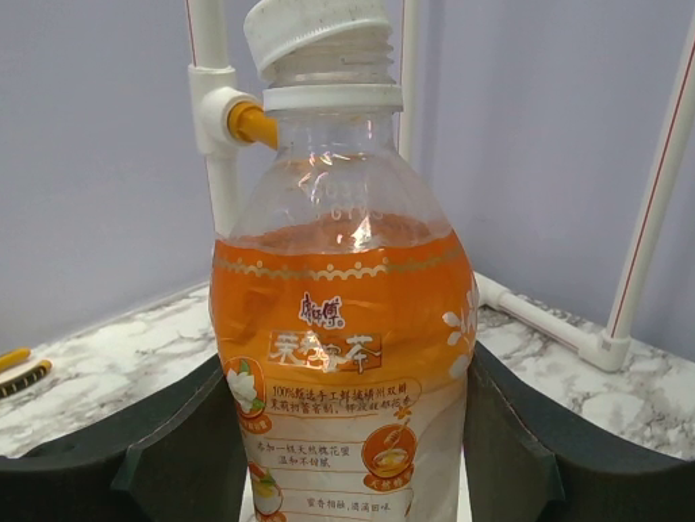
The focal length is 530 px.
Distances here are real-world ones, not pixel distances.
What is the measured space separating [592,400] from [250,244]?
1.830ft

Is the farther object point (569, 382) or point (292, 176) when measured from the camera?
point (569, 382)

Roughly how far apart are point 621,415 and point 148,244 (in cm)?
61.3

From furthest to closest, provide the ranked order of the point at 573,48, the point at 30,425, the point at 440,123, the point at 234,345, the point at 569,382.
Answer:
the point at 440,123
the point at 573,48
the point at 569,382
the point at 30,425
the point at 234,345

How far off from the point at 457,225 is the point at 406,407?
31.23 inches

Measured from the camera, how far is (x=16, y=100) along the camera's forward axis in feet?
1.852

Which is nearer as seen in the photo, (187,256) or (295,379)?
(295,379)

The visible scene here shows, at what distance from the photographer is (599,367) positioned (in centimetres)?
60.4

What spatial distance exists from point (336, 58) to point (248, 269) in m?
0.046

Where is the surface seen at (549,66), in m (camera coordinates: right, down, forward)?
(0.267, -0.256, 0.691)

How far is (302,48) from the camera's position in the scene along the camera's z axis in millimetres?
106

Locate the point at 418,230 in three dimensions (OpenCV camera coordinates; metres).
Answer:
(0.015, -0.006, 0.110)

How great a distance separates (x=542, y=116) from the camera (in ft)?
2.354

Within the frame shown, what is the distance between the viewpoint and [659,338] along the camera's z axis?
69.4 cm

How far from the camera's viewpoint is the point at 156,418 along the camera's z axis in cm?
9.2

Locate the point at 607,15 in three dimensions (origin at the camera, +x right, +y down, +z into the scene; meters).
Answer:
(0.312, -0.294, 0.624)

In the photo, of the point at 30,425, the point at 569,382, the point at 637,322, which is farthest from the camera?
the point at 637,322

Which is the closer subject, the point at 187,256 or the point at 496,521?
the point at 496,521

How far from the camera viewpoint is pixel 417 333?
0.337 ft

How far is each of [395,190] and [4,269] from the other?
62.5 centimetres

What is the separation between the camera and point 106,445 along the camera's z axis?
7.9 cm

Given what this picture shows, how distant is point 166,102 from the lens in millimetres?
678

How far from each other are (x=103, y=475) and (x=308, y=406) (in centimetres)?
4.5
